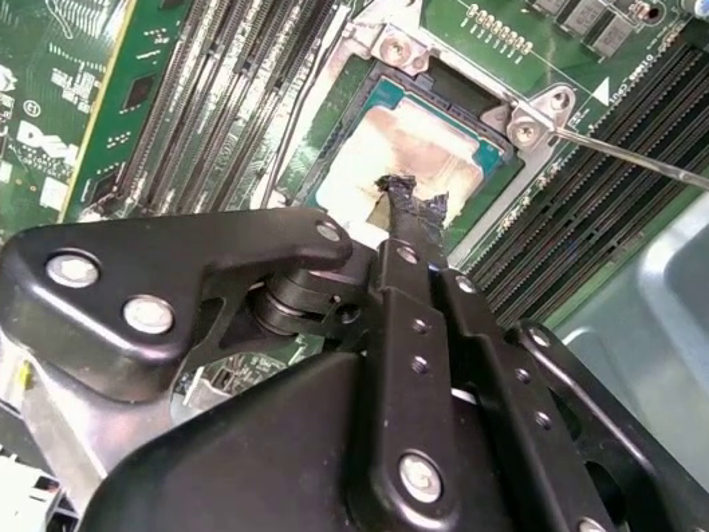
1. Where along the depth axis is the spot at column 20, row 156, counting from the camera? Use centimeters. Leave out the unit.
17.5
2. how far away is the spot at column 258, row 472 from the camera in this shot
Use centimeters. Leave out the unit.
6.1
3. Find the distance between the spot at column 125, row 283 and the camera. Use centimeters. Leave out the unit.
7.2
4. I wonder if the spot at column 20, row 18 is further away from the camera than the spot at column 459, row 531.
yep
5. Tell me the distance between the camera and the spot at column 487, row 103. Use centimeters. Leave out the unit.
15.9
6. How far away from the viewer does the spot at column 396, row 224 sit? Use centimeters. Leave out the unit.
14.5
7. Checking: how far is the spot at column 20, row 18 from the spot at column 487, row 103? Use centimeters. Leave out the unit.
13.7
